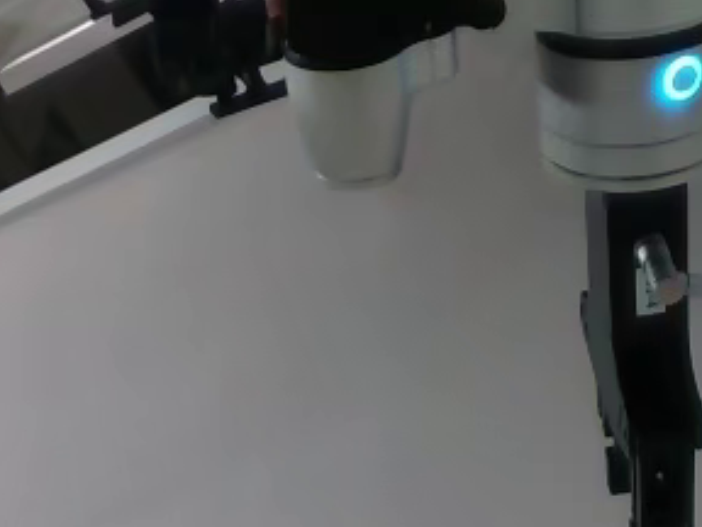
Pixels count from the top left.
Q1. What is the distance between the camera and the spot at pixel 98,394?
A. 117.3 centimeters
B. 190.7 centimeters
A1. A.

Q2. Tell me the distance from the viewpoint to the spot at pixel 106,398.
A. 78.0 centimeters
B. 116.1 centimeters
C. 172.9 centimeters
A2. B.

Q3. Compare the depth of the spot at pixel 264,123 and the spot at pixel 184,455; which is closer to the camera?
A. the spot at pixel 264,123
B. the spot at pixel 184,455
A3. B.

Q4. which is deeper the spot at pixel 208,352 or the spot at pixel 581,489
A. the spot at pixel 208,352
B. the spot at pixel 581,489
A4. A.

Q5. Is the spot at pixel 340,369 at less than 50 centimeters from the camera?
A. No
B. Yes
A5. A.

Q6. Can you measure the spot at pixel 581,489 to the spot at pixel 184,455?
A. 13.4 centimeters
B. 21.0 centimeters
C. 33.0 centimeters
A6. C.

